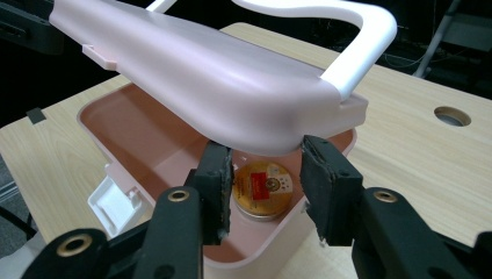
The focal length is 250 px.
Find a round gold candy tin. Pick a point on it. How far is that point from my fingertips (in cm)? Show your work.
Where the fingertips would meet: pixel (265, 153), depth: about 11.2 cm
Round gold candy tin: pixel (263, 185), depth: about 28.8 cm
Forward = object depth - fingertip depth = 28.8 - 11.2 = 17.6 cm
Right of the fingertips: about 1.2 cm
Down from the fingertips: about 4.6 cm
Distance = sqrt(forward^2 + right^2 + down^2) = sqrt(17.6^2 + 1.2^2 + 4.6^2) = 18.2 cm
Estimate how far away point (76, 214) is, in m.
0.300
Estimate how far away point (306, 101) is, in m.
0.091
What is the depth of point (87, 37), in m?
0.163
